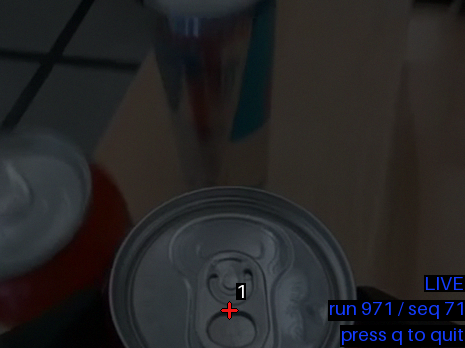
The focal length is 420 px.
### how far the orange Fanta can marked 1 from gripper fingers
~21 mm

